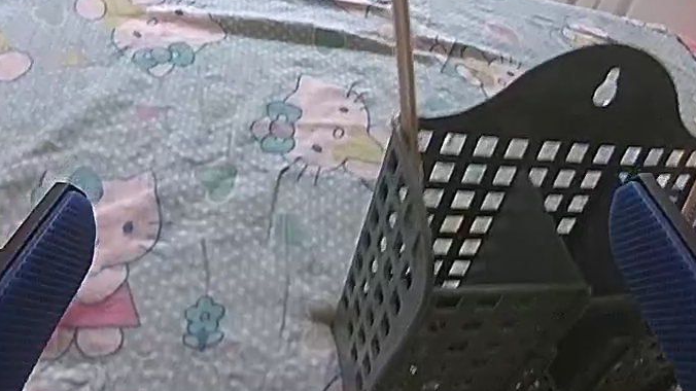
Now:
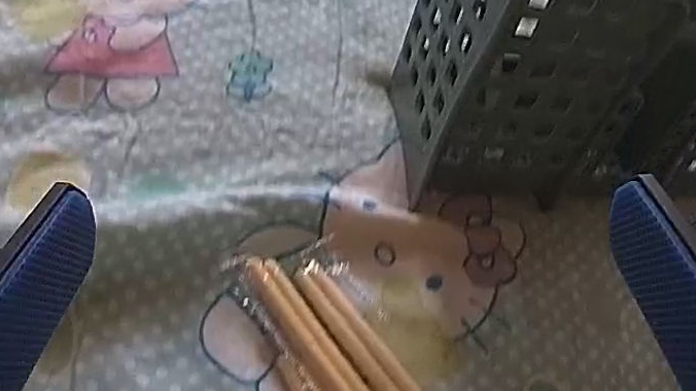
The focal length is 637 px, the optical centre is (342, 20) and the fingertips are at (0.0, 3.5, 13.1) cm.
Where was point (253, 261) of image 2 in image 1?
out of view
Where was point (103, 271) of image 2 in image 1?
out of view
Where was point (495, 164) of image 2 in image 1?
out of view
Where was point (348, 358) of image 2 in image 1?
out of view
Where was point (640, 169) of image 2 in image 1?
[566, 389]
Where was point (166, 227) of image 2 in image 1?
out of view
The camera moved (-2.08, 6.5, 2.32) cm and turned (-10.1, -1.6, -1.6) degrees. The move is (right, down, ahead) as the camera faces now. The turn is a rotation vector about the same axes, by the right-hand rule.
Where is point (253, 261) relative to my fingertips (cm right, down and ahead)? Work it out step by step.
In image 1: out of view, so can't triangulate
Depth ~ 18.7 cm
Right of the camera ~ -2.8 cm
Down from the camera ~ 7.5 cm
From the fingertips = (right, down, depth) - fingertips = (-2.8, 7.5, 18.7) - (0.0, 3.5, 13.1) = (-2.8, 4.0, 5.6) cm
If I closed now, would that point be between the fingertips? no
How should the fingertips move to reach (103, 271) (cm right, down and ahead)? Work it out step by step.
In image 1: out of view, so can't triangulate
Depth ~ 16.9 cm
Right of the camera ~ -7.1 cm
Down from the camera ~ 7.4 cm
From the fingertips = (right, down, depth) - fingertips = (-7.1, 7.4, 16.9) - (0.0, 3.5, 13.1) = (-7.1, 3.9, 3.8) cm
If I closed now, would that point be between the fingertips? no
